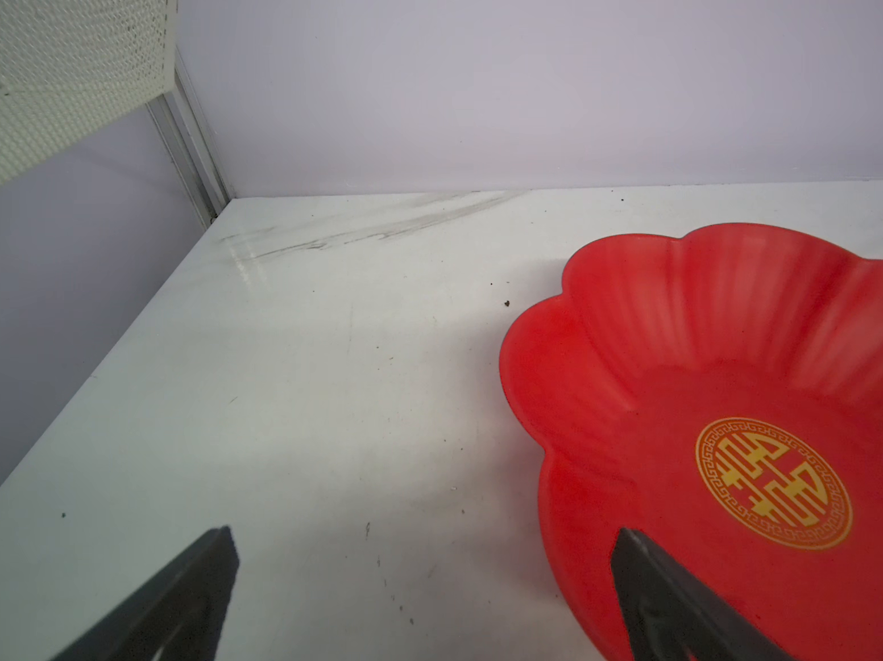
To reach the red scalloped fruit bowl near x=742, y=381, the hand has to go right.
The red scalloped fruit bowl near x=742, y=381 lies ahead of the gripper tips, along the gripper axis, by 11.7 cm.
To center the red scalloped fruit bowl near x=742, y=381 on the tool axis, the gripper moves 17.8 cm right and 3.0 cm down.
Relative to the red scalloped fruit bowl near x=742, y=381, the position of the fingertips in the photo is lower.
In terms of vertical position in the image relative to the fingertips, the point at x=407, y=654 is further down.
